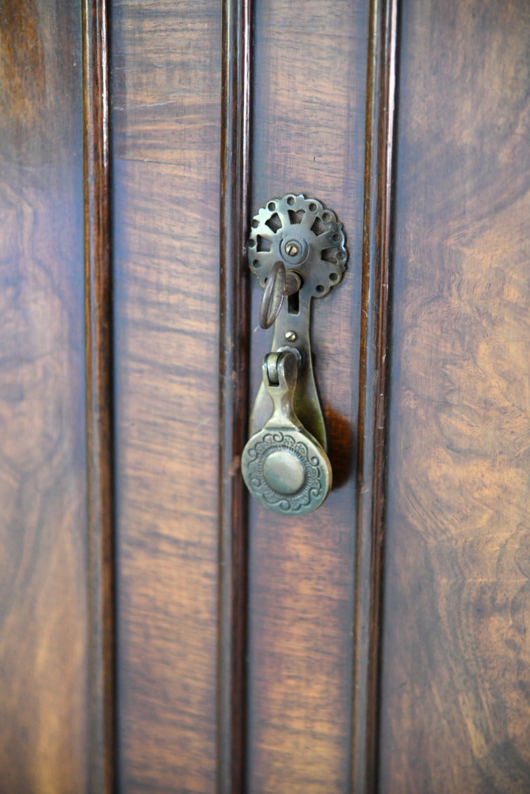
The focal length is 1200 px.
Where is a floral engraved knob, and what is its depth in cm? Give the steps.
Location: (286, 448)
Edges: (274, 353), (292, 514)
Apparent size = sqrt((292 - 274)^2 + (514 - 353)^2) = 162 px
Actual size ≈ 6.2 cm
Distance from the camera = focal length * actual size / apparent size = 1200 * 6.2 / 162 = 45.9 cm
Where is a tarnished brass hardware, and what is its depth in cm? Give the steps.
Location: (301, 277)
Edges: (281, 510), (298, 196)
Apparent size = sqrt((298 - 281)^2 + (510 - 196)^2) = 314 px
Actual size ≈ 12.2 cm
Distance from the camera = focal length * actual size / apparent size = 1200 * 12.2 / 314 = 46.6 cm
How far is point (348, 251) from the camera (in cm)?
45.9
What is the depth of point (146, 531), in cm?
50.4
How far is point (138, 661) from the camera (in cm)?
51.4
